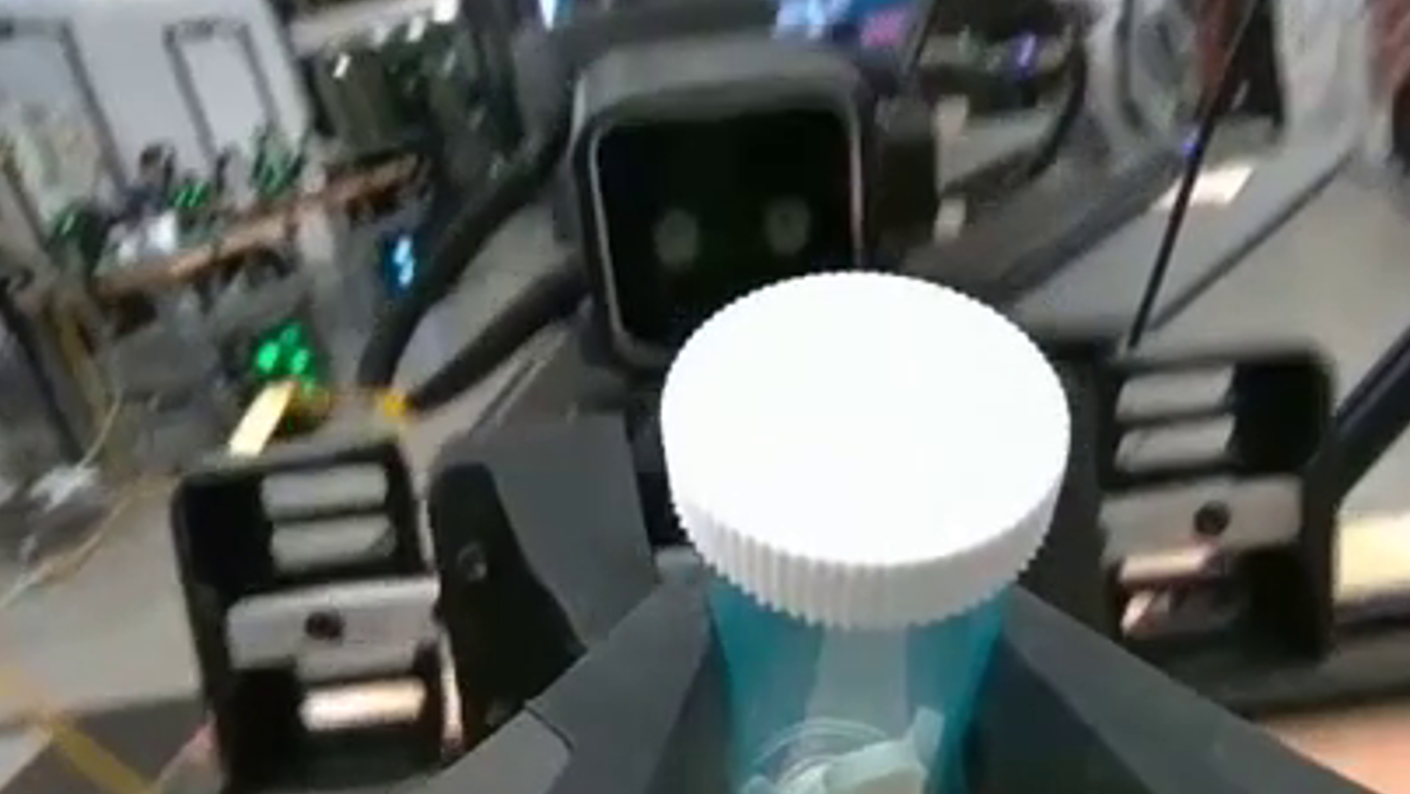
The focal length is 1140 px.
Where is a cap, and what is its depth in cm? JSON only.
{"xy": [865, 410], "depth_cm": 6.6}
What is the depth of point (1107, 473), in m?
0.188
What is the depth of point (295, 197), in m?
4.882
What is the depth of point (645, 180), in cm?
17.8
